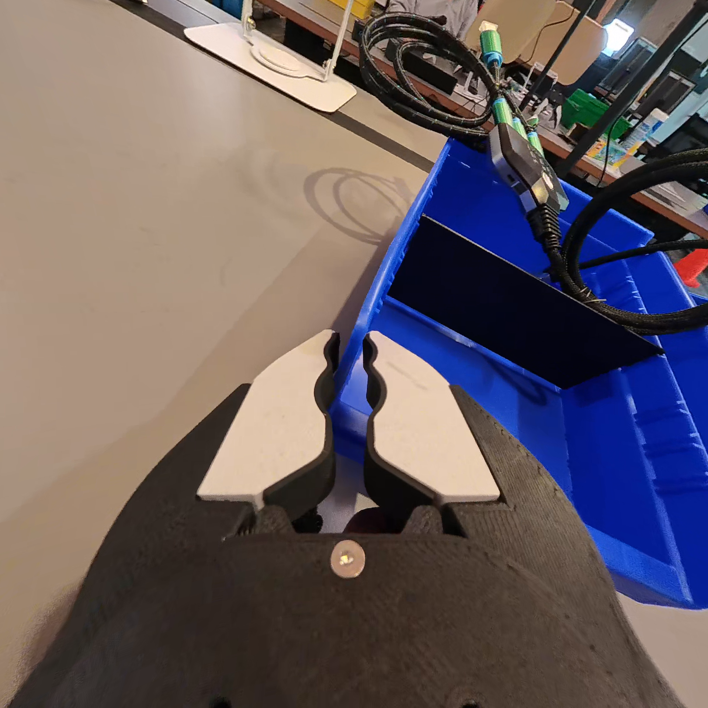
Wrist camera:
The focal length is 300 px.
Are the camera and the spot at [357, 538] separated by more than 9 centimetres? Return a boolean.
false
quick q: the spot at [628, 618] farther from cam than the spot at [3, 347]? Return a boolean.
true
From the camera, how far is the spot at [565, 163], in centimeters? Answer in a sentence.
The z-distance from the camera to the spot at [565, 163] is 56.7 centimetres.
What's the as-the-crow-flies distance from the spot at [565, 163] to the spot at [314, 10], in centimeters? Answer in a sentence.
The straight-line distance between the spot at [565, 163] and the spot at [314, 10] is 155.1 centimetres.
